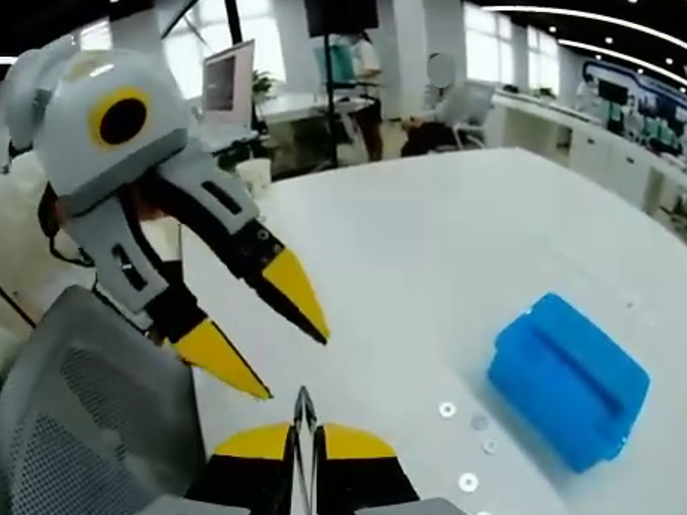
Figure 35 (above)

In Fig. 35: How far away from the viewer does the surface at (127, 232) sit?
~0.12 m
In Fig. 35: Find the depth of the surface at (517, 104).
~2.62 m
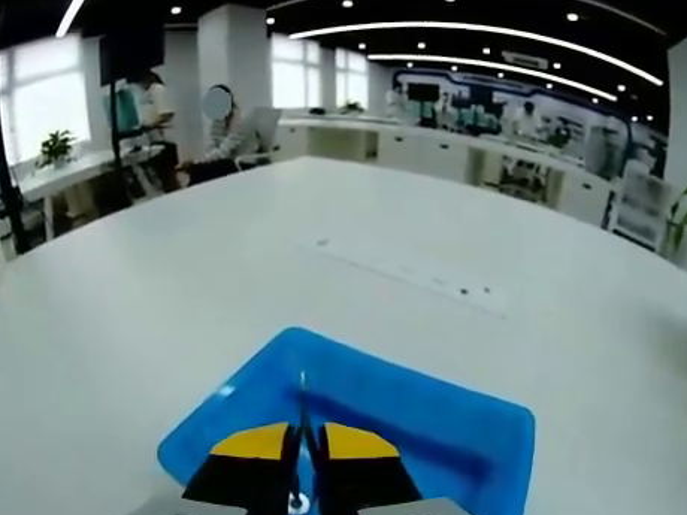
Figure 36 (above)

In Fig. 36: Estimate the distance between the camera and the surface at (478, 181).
~2.84 m
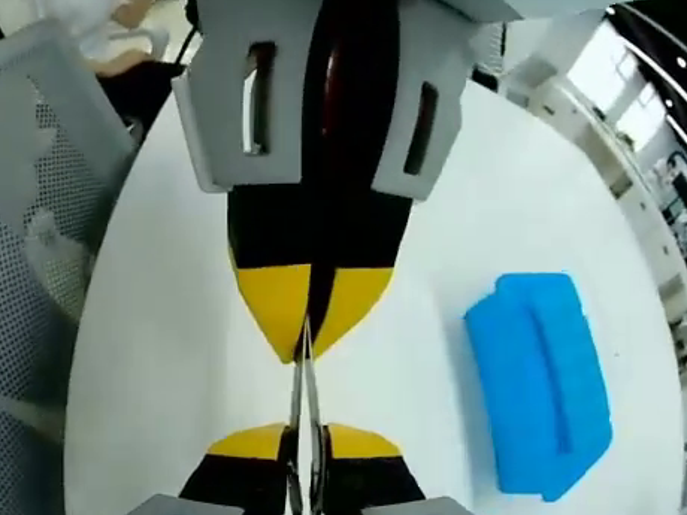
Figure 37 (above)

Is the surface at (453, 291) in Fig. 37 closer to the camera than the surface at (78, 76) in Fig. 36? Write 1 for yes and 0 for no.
1
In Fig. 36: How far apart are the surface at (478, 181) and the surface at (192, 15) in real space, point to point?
~4.32 m
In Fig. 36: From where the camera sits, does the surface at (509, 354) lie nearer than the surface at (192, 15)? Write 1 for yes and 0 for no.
1
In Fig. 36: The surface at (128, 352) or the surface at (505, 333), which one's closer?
The surface at (128, 352)
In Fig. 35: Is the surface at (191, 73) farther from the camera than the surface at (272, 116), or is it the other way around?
The surface at (191, 73)
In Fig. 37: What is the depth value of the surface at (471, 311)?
~0.23 m
